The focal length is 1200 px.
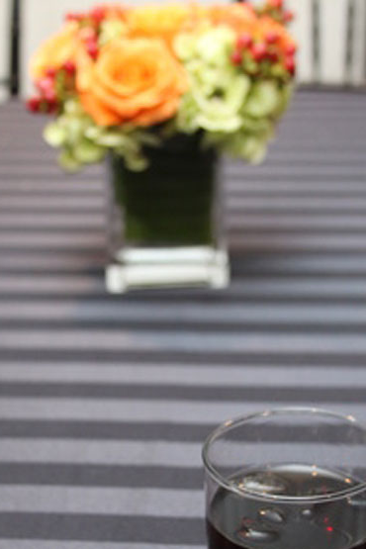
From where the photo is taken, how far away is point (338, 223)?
1.42 meters

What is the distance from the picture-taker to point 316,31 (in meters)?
2.34

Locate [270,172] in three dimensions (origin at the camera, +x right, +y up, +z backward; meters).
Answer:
(0.12, 0.14, -1.64)

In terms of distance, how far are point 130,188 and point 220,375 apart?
0.88ft

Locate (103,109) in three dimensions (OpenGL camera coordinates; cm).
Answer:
(-7, 15, -113)

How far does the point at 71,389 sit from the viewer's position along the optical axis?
101 centimetres

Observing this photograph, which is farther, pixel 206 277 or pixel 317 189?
pixel 317 189

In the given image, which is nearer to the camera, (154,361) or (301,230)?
(154,361)

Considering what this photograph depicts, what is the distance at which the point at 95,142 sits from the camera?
3.83 ft

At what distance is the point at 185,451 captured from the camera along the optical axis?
35.0 inches

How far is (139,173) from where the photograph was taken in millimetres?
1204

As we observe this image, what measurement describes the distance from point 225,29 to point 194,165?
14cm

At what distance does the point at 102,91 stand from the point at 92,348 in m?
0.24

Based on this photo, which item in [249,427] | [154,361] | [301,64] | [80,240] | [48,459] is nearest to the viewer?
[249,427]

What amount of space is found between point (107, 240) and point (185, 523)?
592 mm

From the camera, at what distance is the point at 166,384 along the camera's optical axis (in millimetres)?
1012

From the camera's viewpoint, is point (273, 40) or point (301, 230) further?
point (301, 230)

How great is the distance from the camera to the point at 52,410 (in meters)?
0.96

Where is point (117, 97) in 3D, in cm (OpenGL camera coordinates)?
(-6, 16, -112)

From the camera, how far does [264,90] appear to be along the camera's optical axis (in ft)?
3.83

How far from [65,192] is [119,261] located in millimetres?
365

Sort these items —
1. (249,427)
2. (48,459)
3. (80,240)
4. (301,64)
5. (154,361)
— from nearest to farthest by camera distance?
(249,427) → (48,459) → (154,361) → (80,240) → (301,64)

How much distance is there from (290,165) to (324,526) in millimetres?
1115
